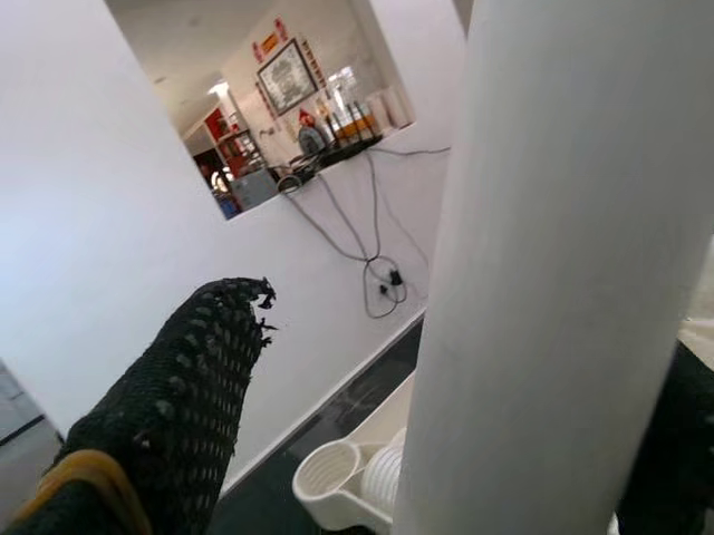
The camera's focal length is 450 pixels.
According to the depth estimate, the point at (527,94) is 6.0 centimeters from the camera.
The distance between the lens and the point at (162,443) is 6.2 centimeters.
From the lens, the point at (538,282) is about 6.1 centimeters away.
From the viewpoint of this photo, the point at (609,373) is 6.2 centimeters away.
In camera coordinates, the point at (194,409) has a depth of 6.7 centimeters.
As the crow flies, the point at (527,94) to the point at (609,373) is 4.0 centimeters.
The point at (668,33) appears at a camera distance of 5.3 centimeters.
